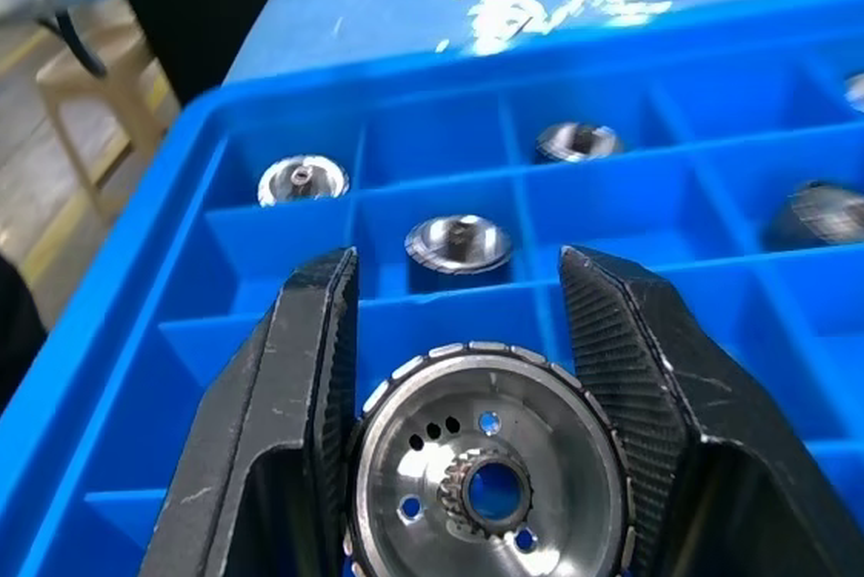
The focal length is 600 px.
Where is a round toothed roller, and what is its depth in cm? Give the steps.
Location: (483, 485)
Endpoints: (351, 463), (623, 463)
Apparent size = 623 − 351 = 272 px
True size ≈ 3.3 cm
Distance from the camera = focal length × true size / apparent size = 600 × 3.3 / 272 = 7.3 cm
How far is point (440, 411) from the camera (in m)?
0.080
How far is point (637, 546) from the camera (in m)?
0.068
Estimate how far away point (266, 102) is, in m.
0.217
